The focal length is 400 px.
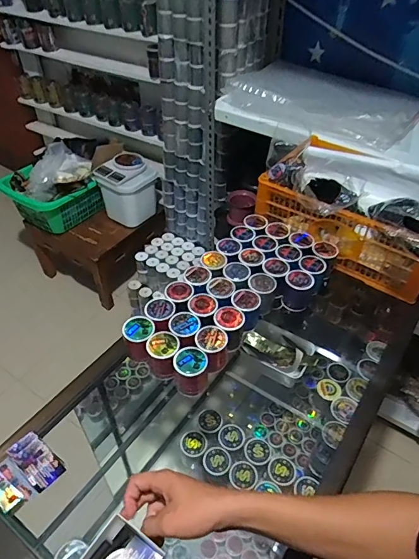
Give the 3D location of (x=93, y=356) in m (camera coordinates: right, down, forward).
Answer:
(-0.484, 0.323, 1.682)

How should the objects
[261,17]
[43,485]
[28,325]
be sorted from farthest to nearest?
1. [28,325]
2. [261,17]
3. [43,485]

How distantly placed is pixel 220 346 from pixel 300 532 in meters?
0.298

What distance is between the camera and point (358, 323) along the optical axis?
1.111 m

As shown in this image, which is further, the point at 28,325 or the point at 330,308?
the point at 28,325

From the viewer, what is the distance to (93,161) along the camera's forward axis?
5.805 ft

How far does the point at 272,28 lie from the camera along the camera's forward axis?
4.366 ft

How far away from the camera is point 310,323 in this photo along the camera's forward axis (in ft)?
3.500

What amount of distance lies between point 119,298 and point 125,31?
1.119 m

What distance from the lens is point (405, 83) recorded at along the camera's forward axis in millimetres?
1229

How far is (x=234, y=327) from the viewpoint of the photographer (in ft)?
2.311

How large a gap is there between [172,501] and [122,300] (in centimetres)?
151.8

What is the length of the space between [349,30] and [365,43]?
0.068m

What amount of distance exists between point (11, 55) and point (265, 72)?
157.4cm

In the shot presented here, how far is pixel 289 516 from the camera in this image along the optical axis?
1.431 ft

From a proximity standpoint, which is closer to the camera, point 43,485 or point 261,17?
point 43,485

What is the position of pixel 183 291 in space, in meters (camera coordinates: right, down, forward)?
(-0.048, 0.022, 0.763)

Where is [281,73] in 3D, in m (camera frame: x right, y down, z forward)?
(0.235, -0.676, 1.321)

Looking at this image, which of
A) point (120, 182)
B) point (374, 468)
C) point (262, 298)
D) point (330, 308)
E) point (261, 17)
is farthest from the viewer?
point (120, 182)

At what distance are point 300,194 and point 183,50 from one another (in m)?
0.745

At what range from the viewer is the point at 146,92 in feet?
5.817

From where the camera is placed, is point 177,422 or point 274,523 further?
point 177,422

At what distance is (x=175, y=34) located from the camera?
1255 mm
